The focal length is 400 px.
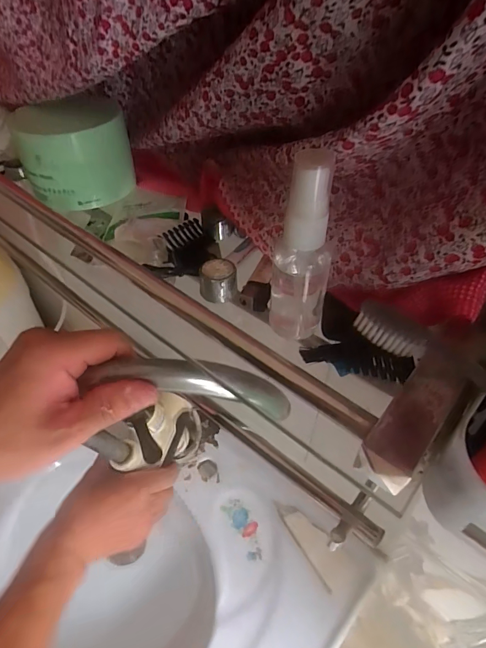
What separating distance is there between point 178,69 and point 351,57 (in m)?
0.158

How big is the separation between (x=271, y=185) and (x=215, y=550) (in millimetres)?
462

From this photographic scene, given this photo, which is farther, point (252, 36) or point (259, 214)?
point (259, 214)

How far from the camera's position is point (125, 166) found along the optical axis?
13.05 inches

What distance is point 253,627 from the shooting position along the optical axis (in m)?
0.449

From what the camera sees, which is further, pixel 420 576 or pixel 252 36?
pixel 420 576

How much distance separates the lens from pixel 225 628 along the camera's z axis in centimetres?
45.2

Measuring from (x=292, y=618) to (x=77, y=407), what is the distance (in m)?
0.388

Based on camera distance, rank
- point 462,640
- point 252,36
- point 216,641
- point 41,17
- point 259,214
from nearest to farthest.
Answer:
point 252,36
point 259,214
point 41,17
point 216,641
point 462,640

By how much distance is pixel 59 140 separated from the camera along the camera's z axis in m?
0.290

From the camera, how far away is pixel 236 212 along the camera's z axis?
26.5cm

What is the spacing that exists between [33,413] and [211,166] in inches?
8.19

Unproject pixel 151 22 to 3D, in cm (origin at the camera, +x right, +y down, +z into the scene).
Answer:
(-5.0, -16.5, 21.7)

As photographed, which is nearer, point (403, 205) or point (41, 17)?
point (403, 205)

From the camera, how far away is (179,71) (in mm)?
282

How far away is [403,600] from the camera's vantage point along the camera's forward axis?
1.044 metres

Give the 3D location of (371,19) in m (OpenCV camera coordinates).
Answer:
(0.051, -0.122, 0.159)

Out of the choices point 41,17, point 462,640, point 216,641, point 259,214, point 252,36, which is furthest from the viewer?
point 462,640

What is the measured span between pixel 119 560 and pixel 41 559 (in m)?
0.265

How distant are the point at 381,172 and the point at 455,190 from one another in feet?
0.155

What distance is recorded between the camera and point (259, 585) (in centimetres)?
48.0

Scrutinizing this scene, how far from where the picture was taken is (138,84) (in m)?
0.318

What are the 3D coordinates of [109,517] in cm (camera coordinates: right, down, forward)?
(-13.7, 19.8, 40.8)
